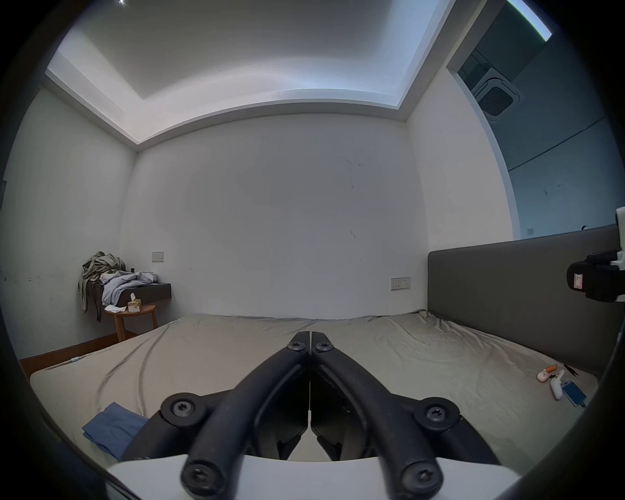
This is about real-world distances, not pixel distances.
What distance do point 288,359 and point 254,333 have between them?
1.12m

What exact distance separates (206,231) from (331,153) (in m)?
1.24

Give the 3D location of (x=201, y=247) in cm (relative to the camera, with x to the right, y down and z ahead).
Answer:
(-93.5, -3.3, 137.8)

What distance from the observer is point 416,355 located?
26.43 inches

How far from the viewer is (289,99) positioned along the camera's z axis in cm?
132.2

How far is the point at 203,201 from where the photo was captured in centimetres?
140.4

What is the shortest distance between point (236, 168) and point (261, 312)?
3.998 feet

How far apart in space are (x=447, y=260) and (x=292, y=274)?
3.706ft

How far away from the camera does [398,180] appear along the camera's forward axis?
142.0cm

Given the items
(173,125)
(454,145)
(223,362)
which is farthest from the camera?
(173,125)

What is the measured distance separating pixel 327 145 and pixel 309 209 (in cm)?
61.5

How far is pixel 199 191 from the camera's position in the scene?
141.1 cm

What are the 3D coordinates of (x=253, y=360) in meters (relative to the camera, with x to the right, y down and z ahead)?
(-0.265, 0.488, 0.708)

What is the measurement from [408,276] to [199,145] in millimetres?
2306

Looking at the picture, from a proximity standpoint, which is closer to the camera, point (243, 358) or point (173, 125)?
point (243, 358)

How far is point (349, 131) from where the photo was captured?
1.45m

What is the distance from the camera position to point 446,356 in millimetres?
591

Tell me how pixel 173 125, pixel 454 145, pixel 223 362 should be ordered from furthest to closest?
pixel 173 125, pixel 454 145, pixel 223 362

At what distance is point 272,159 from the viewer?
1.43m

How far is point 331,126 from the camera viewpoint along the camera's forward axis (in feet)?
4.77

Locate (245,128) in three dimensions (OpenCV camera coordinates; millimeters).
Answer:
(-643, -1183, 1456)

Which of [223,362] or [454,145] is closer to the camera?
[223,362]

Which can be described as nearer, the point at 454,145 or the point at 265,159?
the point at 454,145
